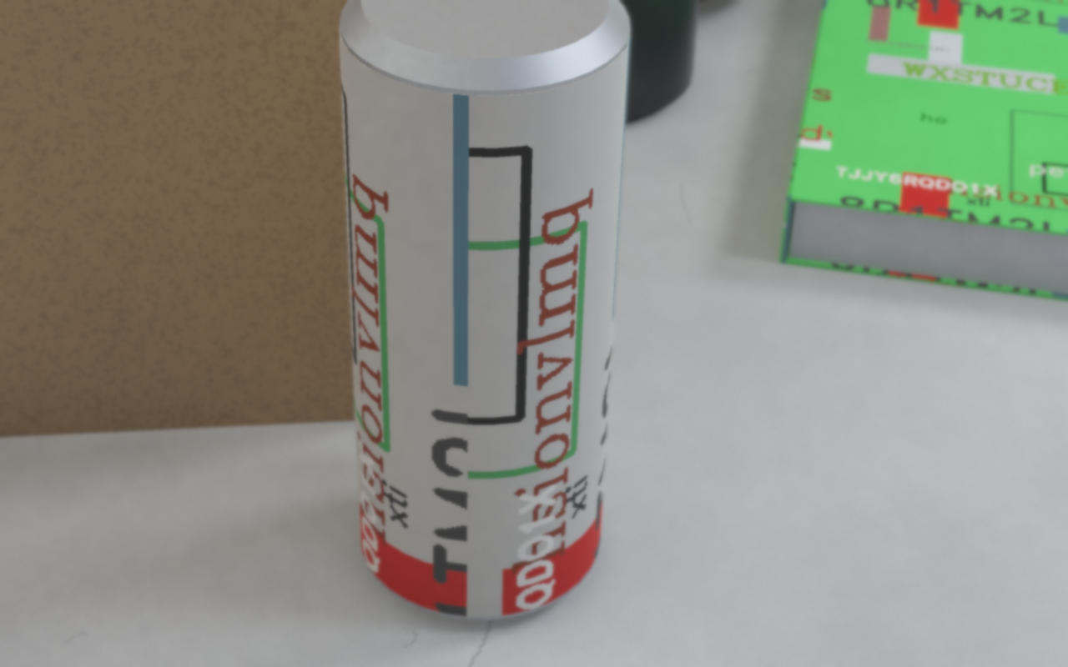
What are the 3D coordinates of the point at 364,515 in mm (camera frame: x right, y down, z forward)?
(-36, 39, 402)

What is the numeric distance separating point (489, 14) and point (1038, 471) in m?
0.191

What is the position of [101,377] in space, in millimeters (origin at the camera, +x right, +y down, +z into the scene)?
(-101, 10, 441)

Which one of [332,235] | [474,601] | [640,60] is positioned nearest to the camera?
[474,601]

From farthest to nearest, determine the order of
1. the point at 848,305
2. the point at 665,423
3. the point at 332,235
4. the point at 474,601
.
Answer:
the point at 848,305 > the point at 665,423 > the point at 332,235 > the point at 474,601

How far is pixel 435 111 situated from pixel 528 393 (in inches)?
2.53

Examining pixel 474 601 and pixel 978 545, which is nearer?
pixel 474 601

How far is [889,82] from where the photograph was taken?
21.95 inches

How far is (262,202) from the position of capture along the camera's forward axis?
418 mm

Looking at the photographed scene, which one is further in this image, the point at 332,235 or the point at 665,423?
the point at 665,423

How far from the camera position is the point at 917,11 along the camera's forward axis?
596 mm

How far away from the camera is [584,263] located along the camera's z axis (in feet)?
1.161

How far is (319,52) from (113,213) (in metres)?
0.060

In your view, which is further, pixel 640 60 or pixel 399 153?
pixel 640 60

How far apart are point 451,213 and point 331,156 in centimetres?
8.2

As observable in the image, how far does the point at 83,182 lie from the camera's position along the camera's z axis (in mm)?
410

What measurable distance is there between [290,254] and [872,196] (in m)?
0.167

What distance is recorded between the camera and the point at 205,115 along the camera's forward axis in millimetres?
404

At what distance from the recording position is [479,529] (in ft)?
1.254

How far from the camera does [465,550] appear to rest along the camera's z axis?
0.386 m

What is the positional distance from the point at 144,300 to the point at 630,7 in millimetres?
188

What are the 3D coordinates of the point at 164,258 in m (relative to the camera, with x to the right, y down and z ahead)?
(-0.083, -0.017, 0.424)

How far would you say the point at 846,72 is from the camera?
22.14 inches
